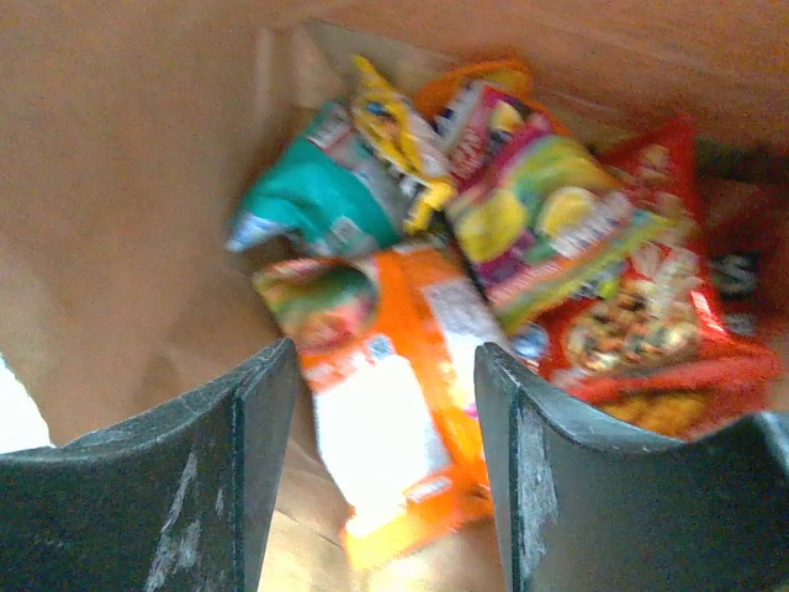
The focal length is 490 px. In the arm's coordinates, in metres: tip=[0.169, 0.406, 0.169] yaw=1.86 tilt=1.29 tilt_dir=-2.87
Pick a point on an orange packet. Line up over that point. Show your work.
Orange packet: at (407, 408)
Where the gripper would land: (388, 408)
Error right in the image ≈ 0.009 m
Error up in the image ≈ 0.000 m
Image right, in the arm's axes = (cos(yaw), sin(yaw)) = (cos(1.86), sin(1.86)) = (-0.285, 0.958)
Image up, in the arm's axes = (-sin(yaw), cos(yaw)) = (-0.958, -0.285)
Move = error right × image right + error up × image up = 0.009 × (-0.285, 0.958) + 0.000 × (-0.958, -0.285) = (-0.003, 0.009) m
New position = tip + move = (0.169, 0.406) + (-0.003, 0.009) = (0.166, 0.415) m
Length of the move = √((-0.003)² + 0.009²) = 0.009 m
Lined up already (within 0.02 m)? 0.009 < 0.02, so yes
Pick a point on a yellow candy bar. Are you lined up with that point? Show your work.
Yellow candy bar: at (395, 136)
Where the gripper would land: (388, 408)
Error right in the image ≈ 0.001 m
Error up in the image ≈ 0.141 m
Image right, in the arm's axes = (cos(yaw), sin(yaw)) = (cos(1.86), sin(1.86)) = (-0.285, 0.958)
Image up, in the arm's axes = (-sin(yaw), cos(yaw)) = (-0.958, -0.285)
Move = error right × image right + error up × image up = 0.001 × (-0.285, 0.958) + 0.141 × (-0.958, -0.285) = (-0.135, -0.039) m
New position = tip + move = (0.169, 0.406) + (-0.135, -0.039) = (0.034, 0.367) m
Length of the move = √((-0.135)² + (-0.039)²) = 0.141 m
Lined up (within 0.02 m)? 0.141 ≥ 0.02, so no
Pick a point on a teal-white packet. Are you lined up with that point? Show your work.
Teal-white packet: at (321, 197)
Where the gripper would land: (388, 408)
Error right in the image ≈ -0.040 m
Error up in the image ≈ 0.116 m
Image right, in the arm's axes = (cos(yaw), sin(yaw)) = (cos(1.86), sin(1.86)) = (-0.285, 0.958)
Image up, in the arm's axes = (-sin(yaw), cos(yaw)) = (-0.958, -0.285)
Move = error right × image right + error up × image up = -0.040 × (-0.285, 0.958) + 0.116 × (-0.958, -0.285) = (-0.100, -0.071) m
New position = tip + move = (0.169, 0.406) + (-0.100, -0.071) = (0.069, 0.335) m
Length of the move = √((-0.100)² + (-0.071)²) = 0.123 m
Lined up (within 0.02 m)? 0.123 ≥ 0.02, so no
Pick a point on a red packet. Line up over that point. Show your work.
Red packet: at (654, 310)
Where the gripper would land: (388, 408)
Error right in the image ≈ 0.127 m
Error up in the image ≈ 0.040 m
Image right, in the arm's axes = (cos(yaw), sin(yaw)) = (cos(1.86), sin(1.86)) = (-0.285, 0.958)
Image up, in the arm's axes = (-sin(yaw), cos(yaw)) = (-0.958, -0.285)
Move = error right × image right + error up × image up = 0.127 × (-0.285, 0.958) + 0.040 × (-0.958, -0.285) = (-0.075, 0.110) m
New position = tip + move = (0.169, 0.406) + (-0.075, 0.110) = (0.094, 0.516) m
Length of the move = √((-0.075)² + 0.110²) = 0.133 m
Lined up already (within 0.02 m)? 0.133 ≥ 0.02, so no
